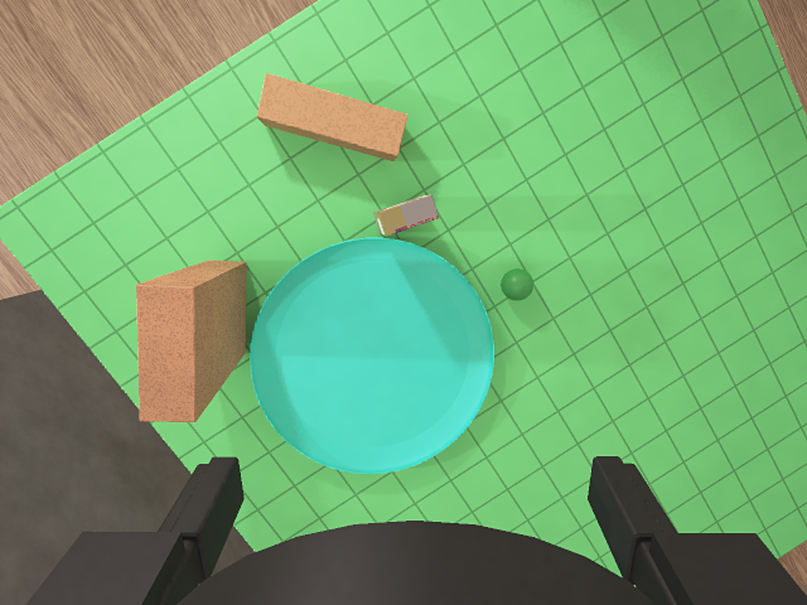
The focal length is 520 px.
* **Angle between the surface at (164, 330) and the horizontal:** 0 degrees
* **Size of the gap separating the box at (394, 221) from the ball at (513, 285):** 4.1 inches
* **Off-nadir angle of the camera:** 12 degrees
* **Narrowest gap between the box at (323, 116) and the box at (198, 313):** 5.3 inches
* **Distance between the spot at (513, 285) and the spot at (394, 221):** 6.3 inches
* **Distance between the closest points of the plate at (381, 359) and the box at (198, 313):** 0.3 inches
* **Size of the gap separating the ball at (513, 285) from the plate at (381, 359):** 1.0 inches
